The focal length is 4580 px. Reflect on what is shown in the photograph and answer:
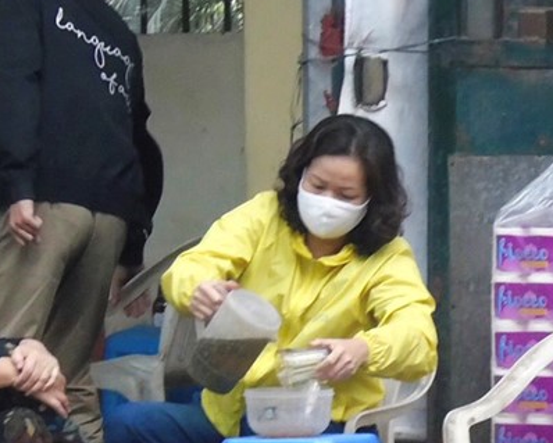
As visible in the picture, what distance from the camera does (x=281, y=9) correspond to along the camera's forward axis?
1524cm

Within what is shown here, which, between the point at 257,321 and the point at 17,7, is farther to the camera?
the point at 17,7

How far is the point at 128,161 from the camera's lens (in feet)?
43.5

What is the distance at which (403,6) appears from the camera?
13.2 m

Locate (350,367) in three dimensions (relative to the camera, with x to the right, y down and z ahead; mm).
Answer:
(169, 332, 10400)

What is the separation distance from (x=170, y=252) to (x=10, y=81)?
441cm

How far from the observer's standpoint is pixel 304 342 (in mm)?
10946

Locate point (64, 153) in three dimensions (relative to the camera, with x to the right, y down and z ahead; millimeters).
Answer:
(-600, -193, 12955)

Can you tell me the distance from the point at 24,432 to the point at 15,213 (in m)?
2.61

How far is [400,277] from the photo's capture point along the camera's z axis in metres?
10.9

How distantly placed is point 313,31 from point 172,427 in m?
3.03

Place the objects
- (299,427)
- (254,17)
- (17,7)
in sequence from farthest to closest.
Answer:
1. (254,17)
2. (17,7)
3. (299,427)

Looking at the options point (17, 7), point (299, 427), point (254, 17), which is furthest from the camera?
point (254, 17)

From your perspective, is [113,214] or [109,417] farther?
[113,214]

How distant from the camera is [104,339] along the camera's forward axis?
15.0 metres

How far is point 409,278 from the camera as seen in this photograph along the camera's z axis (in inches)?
430

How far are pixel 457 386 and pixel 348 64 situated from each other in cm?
100

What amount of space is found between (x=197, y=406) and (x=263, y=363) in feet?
1.34

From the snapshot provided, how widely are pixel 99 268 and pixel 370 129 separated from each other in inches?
89.5

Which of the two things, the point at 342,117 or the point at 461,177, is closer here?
the point at 342,117

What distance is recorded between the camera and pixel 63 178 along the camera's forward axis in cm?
1295

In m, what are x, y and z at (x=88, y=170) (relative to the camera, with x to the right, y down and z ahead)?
(-0.54, -0.15, 13.01)

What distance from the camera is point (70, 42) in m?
13.0
